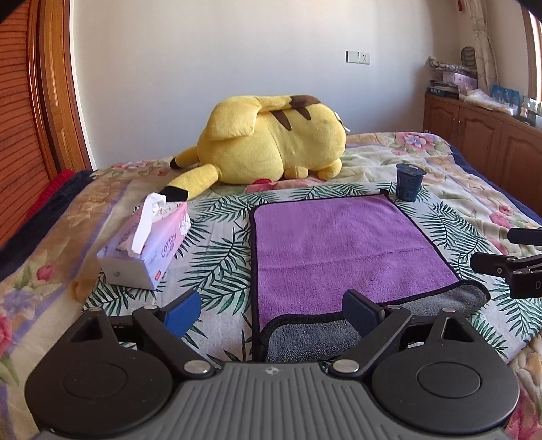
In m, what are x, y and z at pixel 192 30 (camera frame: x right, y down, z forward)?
(-0.488, -1.228, 1.086)

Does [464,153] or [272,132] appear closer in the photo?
[272,132]

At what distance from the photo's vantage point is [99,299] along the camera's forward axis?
0.281 m

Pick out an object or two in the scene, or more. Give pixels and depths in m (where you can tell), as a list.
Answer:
- grey strip (315,338): 0.223 m
- yellow plush toy (271,142): 0.575 m
- purple towel (338,246): 0.354 m
- wooden cabinet (481,135)
- dark blue cup (410,182): 0.450 m
- pink tissue box (149,244): 0.297 m

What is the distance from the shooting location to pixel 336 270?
0.316 meters

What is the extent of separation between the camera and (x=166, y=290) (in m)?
0.303

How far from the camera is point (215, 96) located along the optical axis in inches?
53.72

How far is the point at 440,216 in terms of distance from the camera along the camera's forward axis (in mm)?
425

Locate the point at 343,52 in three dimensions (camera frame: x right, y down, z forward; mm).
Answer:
(449, -1167, 1262)

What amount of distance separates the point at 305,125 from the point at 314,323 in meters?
0.491

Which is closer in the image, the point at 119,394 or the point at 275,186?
the point at 119,394

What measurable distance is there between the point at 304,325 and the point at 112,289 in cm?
26.8

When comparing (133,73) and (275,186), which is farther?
(133,73)

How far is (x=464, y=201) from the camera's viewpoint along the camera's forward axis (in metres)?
0.509

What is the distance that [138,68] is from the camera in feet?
3.804

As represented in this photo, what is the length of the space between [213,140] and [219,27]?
3.934ft

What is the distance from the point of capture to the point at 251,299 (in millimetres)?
286

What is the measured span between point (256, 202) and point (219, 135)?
0.178m
